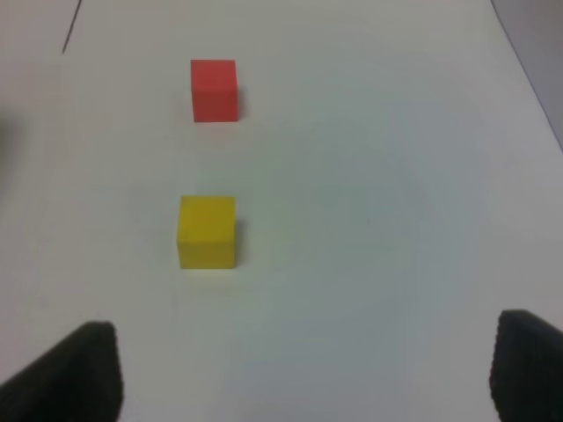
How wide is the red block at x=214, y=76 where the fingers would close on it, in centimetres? 4 cm
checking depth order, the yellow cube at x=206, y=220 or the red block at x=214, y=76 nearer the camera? the yellow cube
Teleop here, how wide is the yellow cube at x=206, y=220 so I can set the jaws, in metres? 0.04 m
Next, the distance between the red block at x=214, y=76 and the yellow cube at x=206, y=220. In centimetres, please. 16 cm
